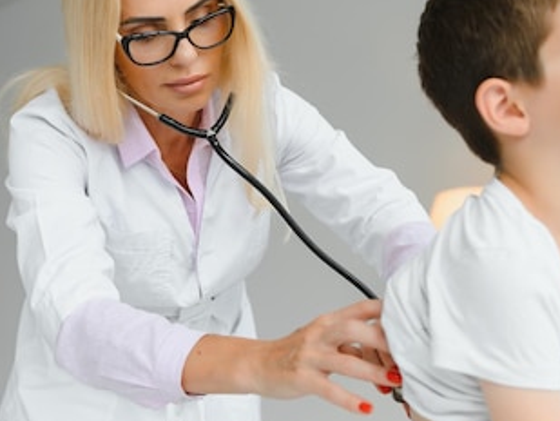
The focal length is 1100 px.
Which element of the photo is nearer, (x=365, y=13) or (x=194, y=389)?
(x=194, y=389)

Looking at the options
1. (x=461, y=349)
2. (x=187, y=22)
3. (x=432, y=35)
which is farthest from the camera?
(x=187, y=22)

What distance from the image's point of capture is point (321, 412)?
384cm

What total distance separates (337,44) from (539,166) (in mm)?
2932

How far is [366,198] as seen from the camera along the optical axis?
1.54 metres

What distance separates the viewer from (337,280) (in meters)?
3.81

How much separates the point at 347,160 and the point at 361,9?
2316mm

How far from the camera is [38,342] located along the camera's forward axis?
155 cm

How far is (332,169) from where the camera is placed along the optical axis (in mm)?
1593

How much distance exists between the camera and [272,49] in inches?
162

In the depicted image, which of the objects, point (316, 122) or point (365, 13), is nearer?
point (316, 122)

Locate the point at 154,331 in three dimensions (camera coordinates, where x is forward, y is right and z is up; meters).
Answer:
(1.12, -0.13, -0.12)

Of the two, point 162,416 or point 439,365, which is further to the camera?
point 162,416

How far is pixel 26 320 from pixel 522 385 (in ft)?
2.91

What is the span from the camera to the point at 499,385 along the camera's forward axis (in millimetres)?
894

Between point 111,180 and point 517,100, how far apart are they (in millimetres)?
649

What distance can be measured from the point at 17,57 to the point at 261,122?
4.00m

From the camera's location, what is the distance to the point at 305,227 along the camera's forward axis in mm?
3893

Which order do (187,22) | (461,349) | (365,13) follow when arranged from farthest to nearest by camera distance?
(365,13)
(187,22)
(461,349)

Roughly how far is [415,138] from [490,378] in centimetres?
274

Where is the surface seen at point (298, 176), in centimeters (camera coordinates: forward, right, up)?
(164, 3, 5)

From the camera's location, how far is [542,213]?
1008 millimetres

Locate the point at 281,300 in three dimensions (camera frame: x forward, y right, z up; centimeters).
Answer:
(400, 1, -33)
